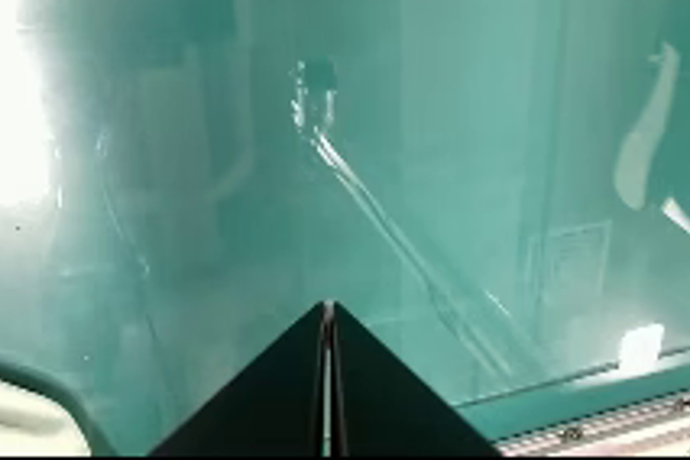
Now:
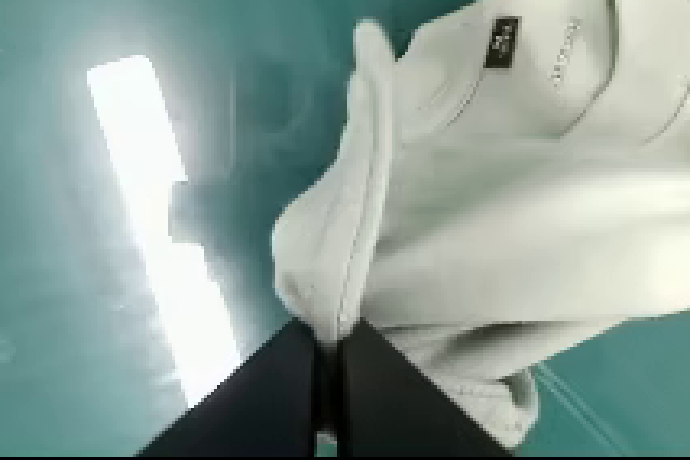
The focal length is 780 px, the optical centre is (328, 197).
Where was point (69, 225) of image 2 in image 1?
out of view
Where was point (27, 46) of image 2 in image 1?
out of view
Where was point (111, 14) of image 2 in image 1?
out of view
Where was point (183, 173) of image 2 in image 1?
out of view
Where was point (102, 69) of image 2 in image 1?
out of view
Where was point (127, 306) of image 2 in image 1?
out of view
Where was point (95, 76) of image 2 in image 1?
out of view
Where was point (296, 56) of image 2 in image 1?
out of view
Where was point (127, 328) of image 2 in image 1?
out of view
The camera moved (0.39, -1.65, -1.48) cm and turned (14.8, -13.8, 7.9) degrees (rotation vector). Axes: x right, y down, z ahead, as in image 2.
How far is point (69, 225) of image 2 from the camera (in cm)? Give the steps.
In image 1: out of view, so can't triangulate
Depth ≈ 29.7 cm
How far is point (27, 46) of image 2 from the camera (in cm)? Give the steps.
In image 1: out of view, so can't triangulate
Depth ≈ 28.8 cm
